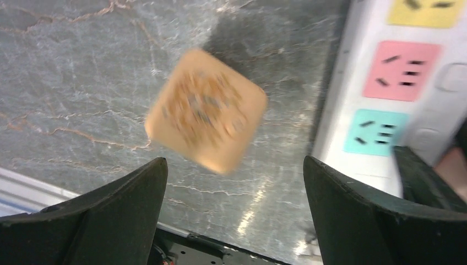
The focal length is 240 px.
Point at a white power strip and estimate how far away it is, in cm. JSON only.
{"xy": [396, 102], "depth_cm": 14.7}
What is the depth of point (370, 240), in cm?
7.5
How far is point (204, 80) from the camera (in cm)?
13.1
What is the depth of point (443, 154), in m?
0.160
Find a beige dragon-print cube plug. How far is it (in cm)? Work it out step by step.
Pixel: (206, 112)
Edge pixels: (185, 156), (230, 68)
Size in the image = sqrt((230 - 185)^2 + (156 - 68)^2) = 99 px
True size ≈ 5.5 cm
Distance from the camera = focal length * true size / size in the image = 240 * 5.5 / 99 = 13.3 cm
